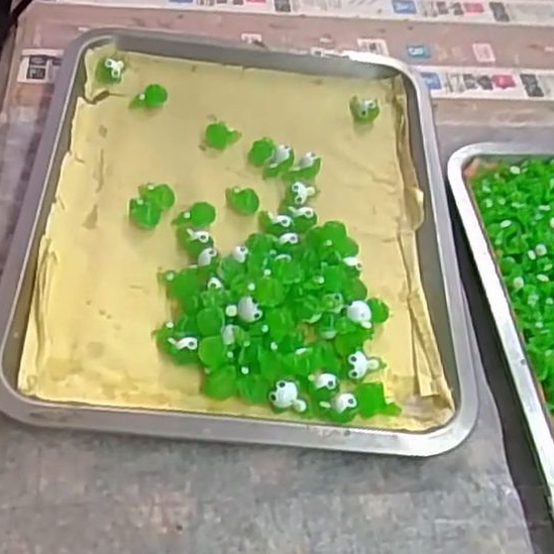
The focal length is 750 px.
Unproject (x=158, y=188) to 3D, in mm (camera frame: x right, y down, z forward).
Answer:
(-75, -56, 469)

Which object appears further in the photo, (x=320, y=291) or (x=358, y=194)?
(x=358, y=194)

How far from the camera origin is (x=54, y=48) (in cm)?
54.8

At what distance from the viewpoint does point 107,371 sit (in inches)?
15.87

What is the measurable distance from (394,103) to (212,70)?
0.445 feet

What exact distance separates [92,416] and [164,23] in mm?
336

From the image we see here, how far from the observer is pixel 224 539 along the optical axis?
363 mm

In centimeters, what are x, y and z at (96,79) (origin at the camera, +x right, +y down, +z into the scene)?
(-12.9, -14.1, 52.4)

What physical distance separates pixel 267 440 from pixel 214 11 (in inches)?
14.89

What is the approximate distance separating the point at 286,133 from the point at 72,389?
240 mm

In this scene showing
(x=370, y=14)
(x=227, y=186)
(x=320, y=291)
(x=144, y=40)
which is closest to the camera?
(x=320, y=291)

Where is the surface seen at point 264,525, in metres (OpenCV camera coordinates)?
(-0.006, 0.122, 0.370)

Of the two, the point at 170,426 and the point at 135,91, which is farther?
the point at 135,91

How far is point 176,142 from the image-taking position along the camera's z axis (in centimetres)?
50.8

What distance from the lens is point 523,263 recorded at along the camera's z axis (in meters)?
0.47

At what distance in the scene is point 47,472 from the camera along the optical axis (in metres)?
0.37

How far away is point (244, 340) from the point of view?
411 millimetres

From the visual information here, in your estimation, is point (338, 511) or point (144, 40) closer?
point (338, 511)

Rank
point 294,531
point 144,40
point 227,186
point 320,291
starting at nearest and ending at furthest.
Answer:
point 294,531
point 320,291
point 227,186
point 144,40

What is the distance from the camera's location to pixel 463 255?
0.47 m

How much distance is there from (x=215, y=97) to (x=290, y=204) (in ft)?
0.37

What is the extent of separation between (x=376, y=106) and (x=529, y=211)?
0.433ft

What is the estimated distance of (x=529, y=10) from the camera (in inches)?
25.45
